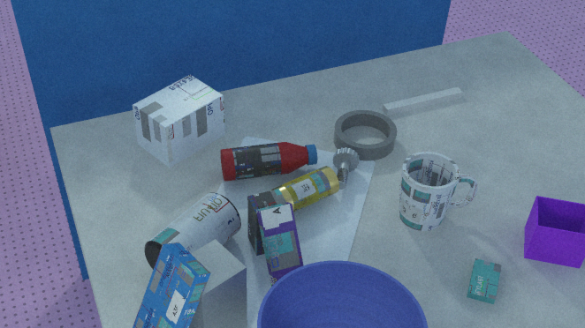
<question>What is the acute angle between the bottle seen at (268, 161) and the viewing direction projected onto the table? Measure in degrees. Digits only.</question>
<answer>76</answer>
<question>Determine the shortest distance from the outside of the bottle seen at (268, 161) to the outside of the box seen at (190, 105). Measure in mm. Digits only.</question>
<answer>54</answer>
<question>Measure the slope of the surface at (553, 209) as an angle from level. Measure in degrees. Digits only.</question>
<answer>90</answer>
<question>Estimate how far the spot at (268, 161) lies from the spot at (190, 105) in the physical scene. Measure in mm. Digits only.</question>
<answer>147</answer>
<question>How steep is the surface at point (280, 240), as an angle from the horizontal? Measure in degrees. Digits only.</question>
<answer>54</answer>
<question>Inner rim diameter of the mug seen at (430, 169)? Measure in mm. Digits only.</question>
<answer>66</answer>
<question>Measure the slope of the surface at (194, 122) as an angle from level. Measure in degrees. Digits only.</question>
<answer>90</answer>
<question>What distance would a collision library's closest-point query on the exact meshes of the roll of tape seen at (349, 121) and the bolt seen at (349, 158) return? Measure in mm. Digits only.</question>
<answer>20</answer>
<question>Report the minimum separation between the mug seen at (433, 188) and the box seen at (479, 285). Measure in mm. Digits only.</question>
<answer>73</answer>
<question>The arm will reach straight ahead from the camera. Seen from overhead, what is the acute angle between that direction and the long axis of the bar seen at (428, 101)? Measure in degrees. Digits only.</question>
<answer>66</answer>
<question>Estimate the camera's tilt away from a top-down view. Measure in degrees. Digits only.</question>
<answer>49</answer>
